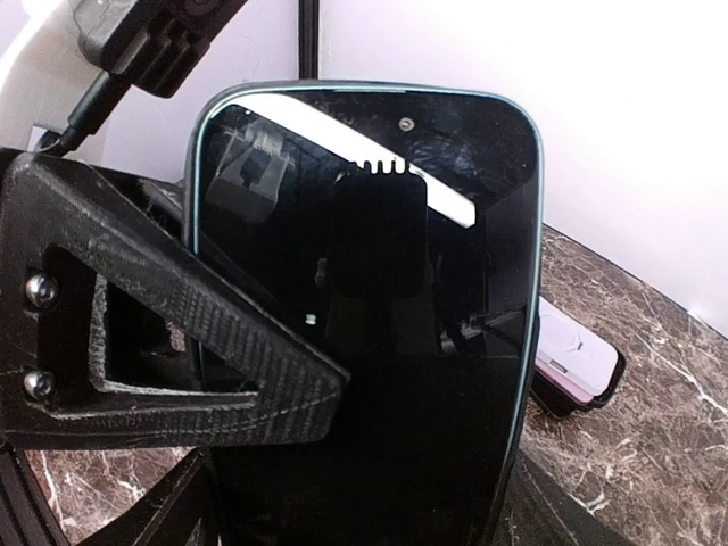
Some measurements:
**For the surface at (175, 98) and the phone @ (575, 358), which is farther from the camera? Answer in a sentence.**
Of the surface at (175, 98) and the phone @ (575, 358), the more remote from the camera is the surface at (175, 98).

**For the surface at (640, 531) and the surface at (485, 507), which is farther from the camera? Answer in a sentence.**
Of the surface at (640, 531) and the surface at (485, 507), the more remote from the camera is the surface at (640, 531).

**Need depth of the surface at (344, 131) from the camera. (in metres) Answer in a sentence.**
In this image, the depth of the surface at (344, 131) is roughly 0.068 meters.

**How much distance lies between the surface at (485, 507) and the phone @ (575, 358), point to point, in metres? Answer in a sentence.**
Between the surface at (485, 507) and the phone @ (575, 358), the distance is 0.305 meters.

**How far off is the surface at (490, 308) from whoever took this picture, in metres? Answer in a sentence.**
The camera is separated from the surface at (490, 308) by 0.073 meters.

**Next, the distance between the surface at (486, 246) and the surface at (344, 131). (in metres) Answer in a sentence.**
The direct distance between the surface at (486, 246) and the surface at (344, 131) works out to 0.034 meters.

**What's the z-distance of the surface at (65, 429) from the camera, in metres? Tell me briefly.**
The surface at (65, 429) sits 0.061 meters from the camera.

